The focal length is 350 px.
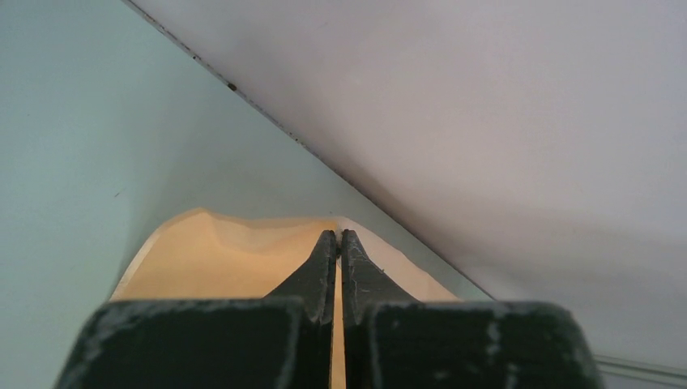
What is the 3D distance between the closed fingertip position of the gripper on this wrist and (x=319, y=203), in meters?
0.32

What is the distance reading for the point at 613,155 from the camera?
311 millimetres

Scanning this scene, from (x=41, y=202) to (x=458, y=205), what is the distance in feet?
1.46

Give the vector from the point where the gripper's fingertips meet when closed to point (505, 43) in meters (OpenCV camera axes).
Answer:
(0.124, -0.134, 0.114)

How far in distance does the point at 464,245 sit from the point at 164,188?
1.427ft

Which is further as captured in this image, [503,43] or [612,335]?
[612,335]

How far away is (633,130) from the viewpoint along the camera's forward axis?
0.28 m

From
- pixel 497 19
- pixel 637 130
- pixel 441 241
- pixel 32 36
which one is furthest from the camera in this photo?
pixel 441 241

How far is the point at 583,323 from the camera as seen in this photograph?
647 millimetres

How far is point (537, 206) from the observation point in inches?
16.12

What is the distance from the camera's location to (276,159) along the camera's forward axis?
442 millimetres

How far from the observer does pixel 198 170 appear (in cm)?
38.0

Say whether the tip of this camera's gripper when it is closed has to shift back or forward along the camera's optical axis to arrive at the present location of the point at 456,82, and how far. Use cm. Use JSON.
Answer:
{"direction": "forward", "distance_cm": 15.8}

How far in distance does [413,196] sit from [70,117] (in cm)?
39.4

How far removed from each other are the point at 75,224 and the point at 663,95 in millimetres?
485

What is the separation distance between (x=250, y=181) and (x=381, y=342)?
1.318ft

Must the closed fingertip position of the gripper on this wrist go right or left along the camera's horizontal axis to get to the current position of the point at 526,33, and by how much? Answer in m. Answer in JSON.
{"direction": "right", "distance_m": 0.133}

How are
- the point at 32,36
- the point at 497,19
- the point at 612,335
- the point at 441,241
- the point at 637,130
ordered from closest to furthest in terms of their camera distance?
the point at 497,19
the point at 637,130
the point at 32,36
the point at 441,241
the point at 612,335

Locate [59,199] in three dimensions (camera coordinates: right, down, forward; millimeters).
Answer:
(-250, 3, 301)

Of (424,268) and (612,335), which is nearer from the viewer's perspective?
(424,268)

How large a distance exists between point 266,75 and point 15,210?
25.7cm

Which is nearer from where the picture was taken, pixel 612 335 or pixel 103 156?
pixel 103 156

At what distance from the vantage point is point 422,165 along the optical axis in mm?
422

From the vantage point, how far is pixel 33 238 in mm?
287

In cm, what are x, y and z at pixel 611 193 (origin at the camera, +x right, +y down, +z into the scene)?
(27.0, -0.3, 35.0)

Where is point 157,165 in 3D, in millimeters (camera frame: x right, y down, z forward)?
(-192, -31, 355)

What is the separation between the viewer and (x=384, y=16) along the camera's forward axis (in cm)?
28.0
